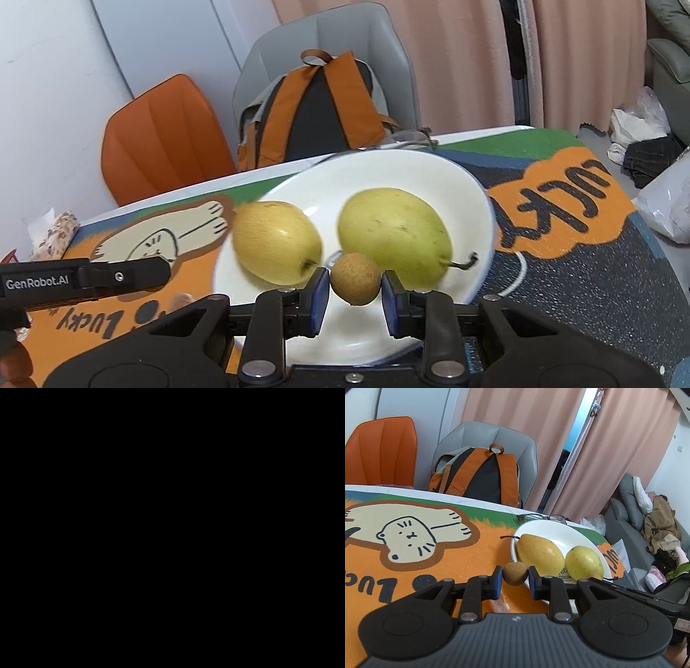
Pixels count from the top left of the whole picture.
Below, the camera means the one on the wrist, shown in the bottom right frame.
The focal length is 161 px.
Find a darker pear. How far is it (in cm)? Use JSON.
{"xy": [540, 554], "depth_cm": 22.9}
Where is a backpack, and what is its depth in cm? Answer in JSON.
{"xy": [483, 478], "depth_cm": 56.6}
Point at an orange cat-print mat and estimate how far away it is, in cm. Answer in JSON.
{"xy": [409, 538], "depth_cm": 23.6}
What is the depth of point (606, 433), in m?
1.171
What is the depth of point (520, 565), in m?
0.147
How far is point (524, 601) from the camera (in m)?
0.225
